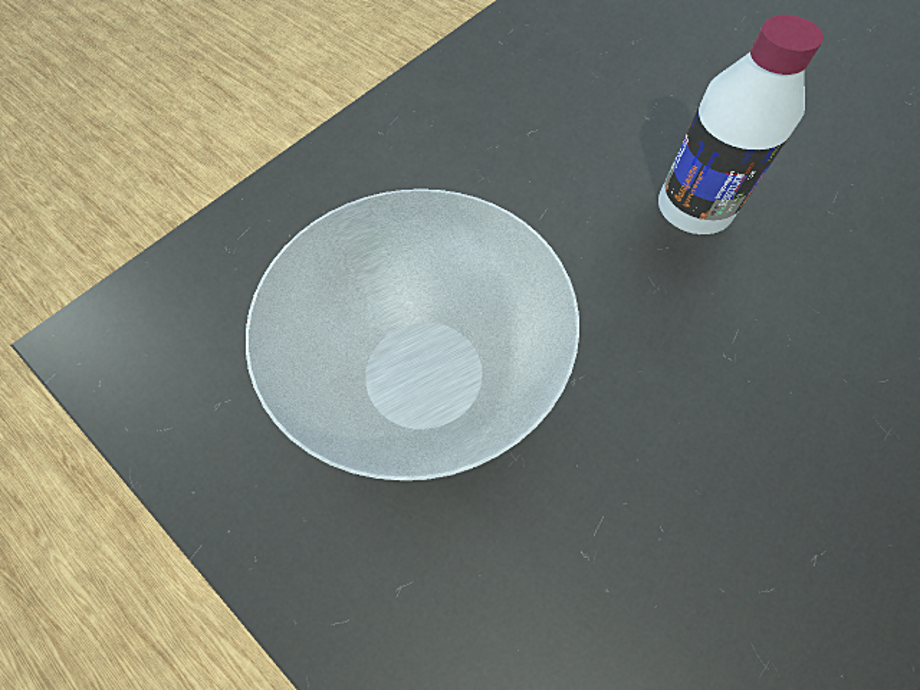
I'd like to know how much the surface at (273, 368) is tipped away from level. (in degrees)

67

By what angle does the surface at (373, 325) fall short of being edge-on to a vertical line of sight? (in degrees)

43

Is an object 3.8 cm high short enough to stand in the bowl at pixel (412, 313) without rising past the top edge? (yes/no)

Yes

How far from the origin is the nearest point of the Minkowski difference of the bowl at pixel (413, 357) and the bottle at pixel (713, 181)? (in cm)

13.1

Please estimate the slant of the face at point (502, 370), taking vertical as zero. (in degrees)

41

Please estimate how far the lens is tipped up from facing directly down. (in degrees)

27

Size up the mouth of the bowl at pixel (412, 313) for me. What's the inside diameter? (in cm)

15.6

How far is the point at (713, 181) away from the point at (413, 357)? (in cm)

21.8

